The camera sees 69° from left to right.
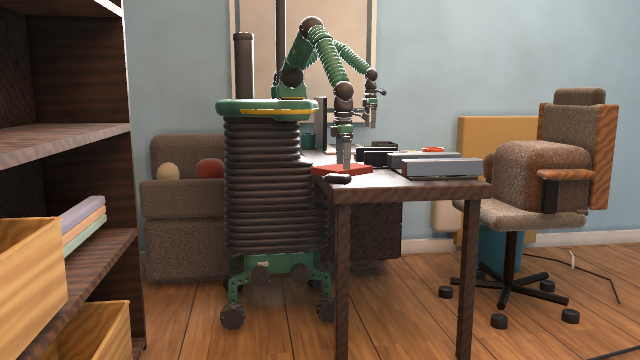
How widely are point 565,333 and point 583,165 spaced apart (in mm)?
791

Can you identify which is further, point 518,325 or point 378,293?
point 378,293

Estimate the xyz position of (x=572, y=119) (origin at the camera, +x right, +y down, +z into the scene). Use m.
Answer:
(1.273, -0.305, 2.359)

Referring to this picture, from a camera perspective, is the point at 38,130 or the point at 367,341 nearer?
the point at 38,130

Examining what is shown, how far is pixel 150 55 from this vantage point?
2.84m

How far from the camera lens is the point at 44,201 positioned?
1853mm

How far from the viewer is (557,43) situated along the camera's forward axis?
3206 millimetres

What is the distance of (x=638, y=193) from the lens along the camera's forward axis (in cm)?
351.1

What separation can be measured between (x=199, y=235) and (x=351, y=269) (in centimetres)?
96.9

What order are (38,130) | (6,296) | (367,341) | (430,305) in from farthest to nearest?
(430,305)
(367,341)
(38,130)
(6,296)

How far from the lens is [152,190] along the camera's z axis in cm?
259.3

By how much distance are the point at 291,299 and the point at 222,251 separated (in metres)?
0.51

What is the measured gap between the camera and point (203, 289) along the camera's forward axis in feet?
8.73

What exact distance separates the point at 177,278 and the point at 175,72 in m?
1.25

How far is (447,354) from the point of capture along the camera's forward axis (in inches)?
78.77

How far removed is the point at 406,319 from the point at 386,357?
370 millimetres

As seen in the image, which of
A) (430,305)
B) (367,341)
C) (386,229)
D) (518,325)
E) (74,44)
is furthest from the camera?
(386,229)

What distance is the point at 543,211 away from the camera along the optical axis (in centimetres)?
215.9

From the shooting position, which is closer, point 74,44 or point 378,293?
point 74,44

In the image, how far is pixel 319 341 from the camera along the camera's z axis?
2.10m

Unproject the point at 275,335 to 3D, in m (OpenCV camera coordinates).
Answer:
(-0.205, 0.716, 2.155)

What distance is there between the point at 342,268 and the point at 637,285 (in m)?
2.02

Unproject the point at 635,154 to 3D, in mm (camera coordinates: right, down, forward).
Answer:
(2325, -188, 3448)
